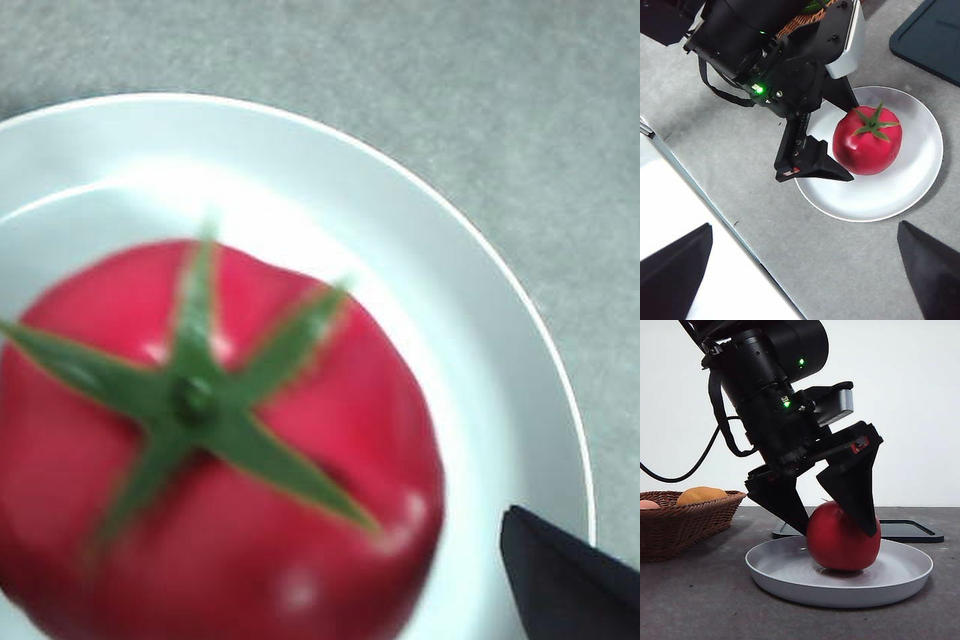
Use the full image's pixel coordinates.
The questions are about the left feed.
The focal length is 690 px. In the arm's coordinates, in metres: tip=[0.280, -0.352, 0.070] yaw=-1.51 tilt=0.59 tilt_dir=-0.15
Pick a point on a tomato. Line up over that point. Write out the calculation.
Tomato: pixel (211, 485)
Going straight down, the gripper lands at: (256, 528)
Error right in the image ≈ -0.011 m
Error up in the image ≈ 0.007 m
Image right, in the arm's axes = (cos(yaw), sin(yaw)) = (cos(-1.51), sin(-1.51)) = (0.061, -0.998)
Image up, in the arm's axes = (-sin(yaw), cos(yaw)) = (0.998, 0.061)
Move = error right × image right + error up × image up = -0.011 × (0.061, -0.998) + 0.007 × (0.998, 0.061) = (0.006, 0.011) m
Goal = tip + move = (0.280, -0.352) + (0.006, 0.011) = (0.286, -0.341) m
Distance to move = √(0.006² + 0.011²) = 0.013 m
Already lined up (within 0.02 m)? 0.013 < 0.02, so yes
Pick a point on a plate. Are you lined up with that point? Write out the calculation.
Plate: pixel (481, 303)
Going straight down, the gripper lands at: (256, 528)
Error right in the image ≈ 0.064 m
Error up in the image ≈ 0.056 m
Image right, in the arm's axes = (cos(yaw), sin(yaw)) = (cos(-1.51), sin(-1.51)) = (0.061, -0.998)
Image up, in the arm's axes = (-sin(yaw), cos(yaw)) = (0.998, 0.061)
Move = error right × image right + error up × image up = 0.064 × (0.061, -0.998) + 0.056 × (0.998, 0.061) = (0.060, -0.060) m
Goal = tip + move = (0.280, -0.352) + (0.060, -0.060) = (0.340, -0.412) m
Distance to move = √(0.060² + (-0.060)²) = 0.085 m
Lined up (within 0.02 m)? 0.085 ≥ 0.02, so no
